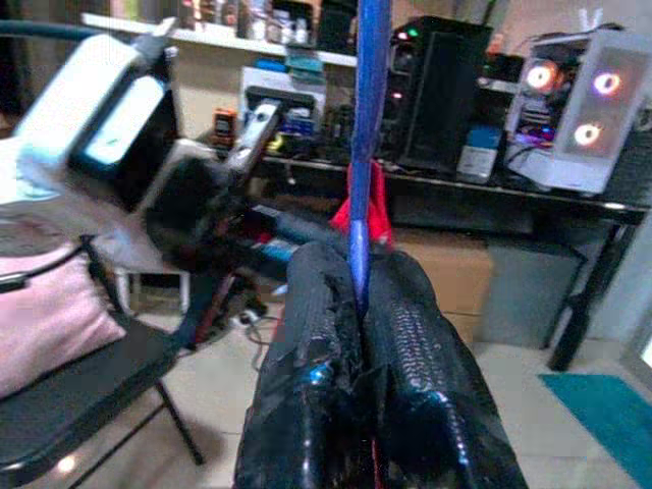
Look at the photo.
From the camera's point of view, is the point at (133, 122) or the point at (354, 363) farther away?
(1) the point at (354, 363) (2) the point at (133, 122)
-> (2)
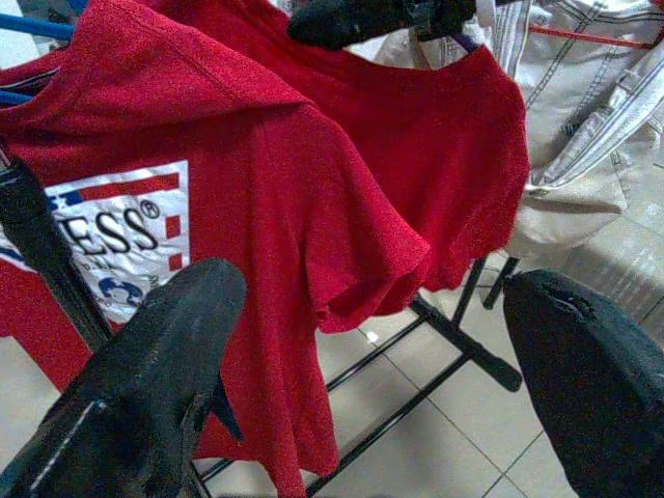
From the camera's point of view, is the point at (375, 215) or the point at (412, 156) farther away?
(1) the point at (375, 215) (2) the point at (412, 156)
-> (2)
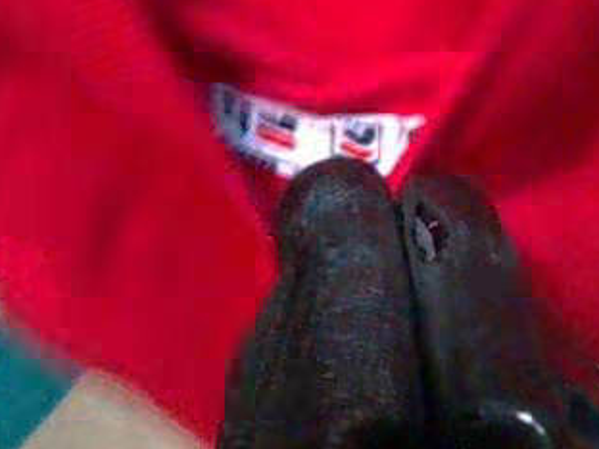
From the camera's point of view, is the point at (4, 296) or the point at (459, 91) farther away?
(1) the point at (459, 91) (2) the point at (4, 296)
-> (2)
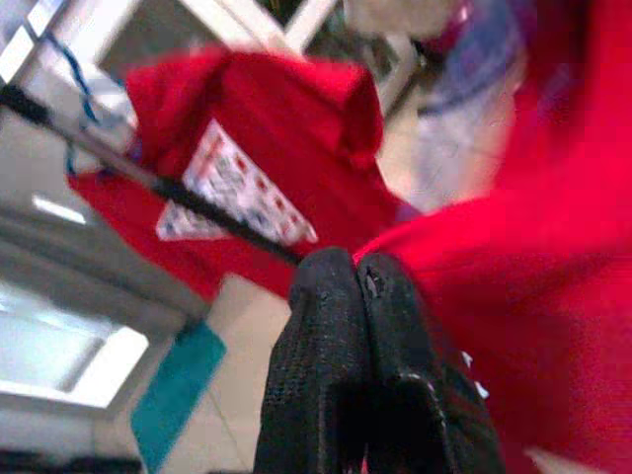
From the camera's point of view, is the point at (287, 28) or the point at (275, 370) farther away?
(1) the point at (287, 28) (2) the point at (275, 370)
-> (1)
